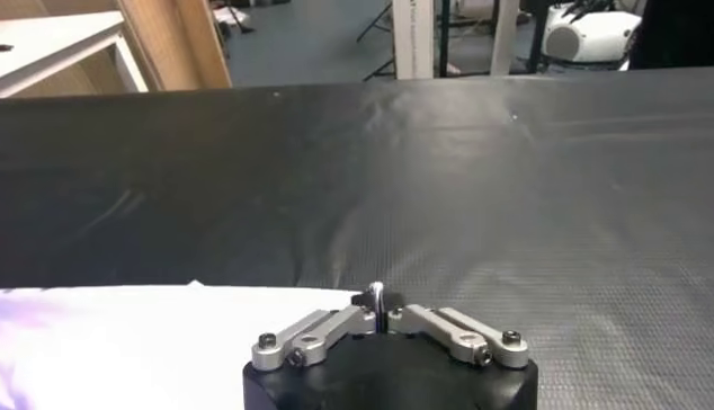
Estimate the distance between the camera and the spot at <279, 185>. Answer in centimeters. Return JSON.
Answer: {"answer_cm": 33.2}
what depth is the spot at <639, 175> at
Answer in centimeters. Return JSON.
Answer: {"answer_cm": 29.2}
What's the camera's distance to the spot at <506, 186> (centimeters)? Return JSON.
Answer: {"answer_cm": 29.9}
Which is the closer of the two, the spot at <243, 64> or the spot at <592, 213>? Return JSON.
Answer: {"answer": "spot at <592, 213>"}
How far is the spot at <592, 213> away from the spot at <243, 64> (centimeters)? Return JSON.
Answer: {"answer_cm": 312.1}
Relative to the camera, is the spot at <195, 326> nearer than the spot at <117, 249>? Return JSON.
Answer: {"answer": true}
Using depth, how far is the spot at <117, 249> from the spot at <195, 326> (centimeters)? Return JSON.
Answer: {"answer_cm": 11.6}
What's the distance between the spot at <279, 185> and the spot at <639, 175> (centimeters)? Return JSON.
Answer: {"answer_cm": 29.7}
